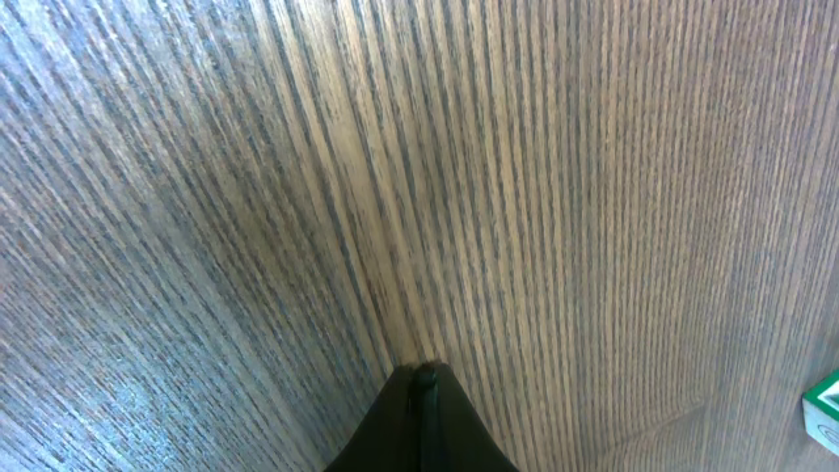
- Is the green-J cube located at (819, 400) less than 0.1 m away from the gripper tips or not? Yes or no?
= No
